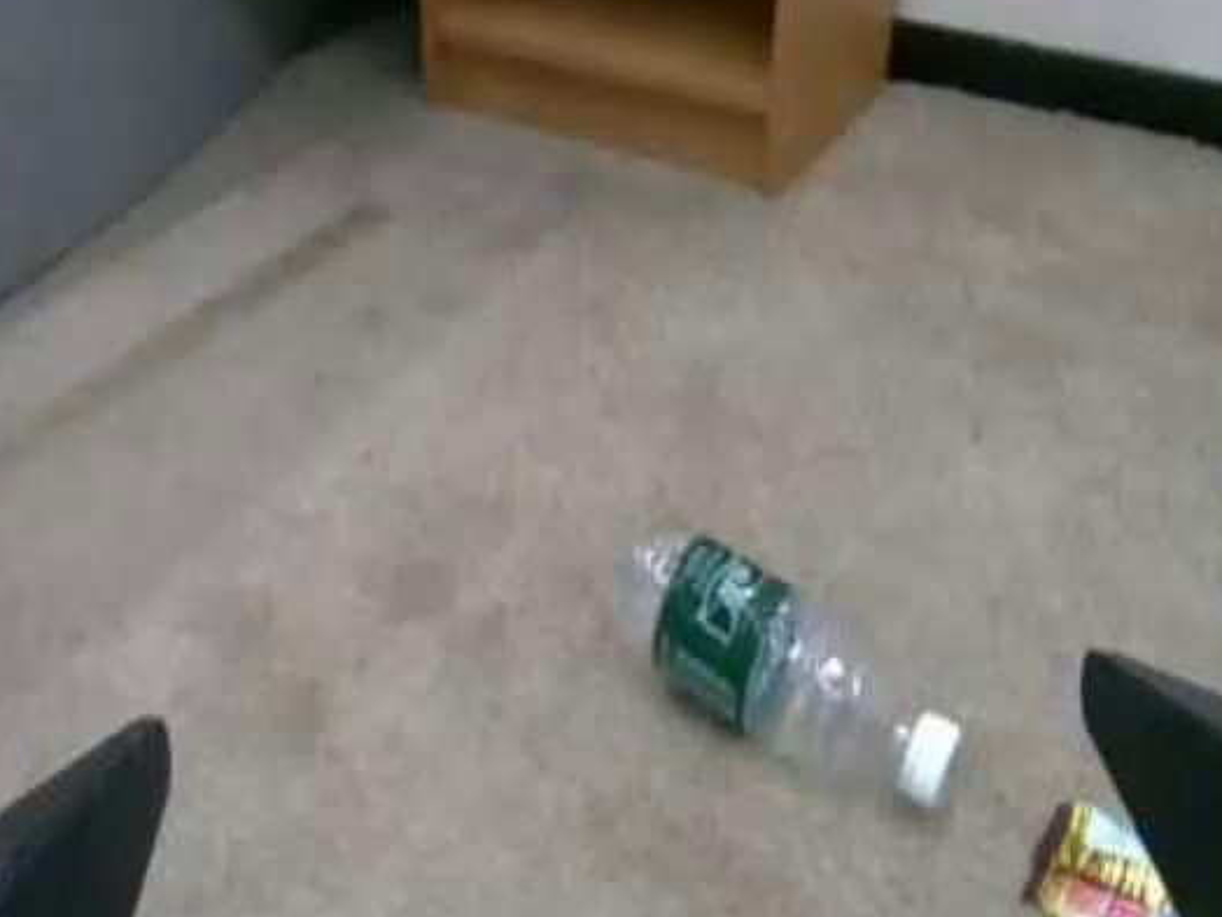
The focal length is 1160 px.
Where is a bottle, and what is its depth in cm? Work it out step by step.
Location: (745, 652)
Opposite edges: (623, 567), (949, 785)
Size in the image = √((949 - 623)² + (785 - 567)²) = 392 px
Real size ≈ 18.0 cm
Distance = focal length · real size / size in the image = 1160 · 18.0 / 392 = 53.3 cm
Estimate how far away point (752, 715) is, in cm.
56.2
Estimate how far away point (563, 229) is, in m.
1.01
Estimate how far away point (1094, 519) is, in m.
0.71
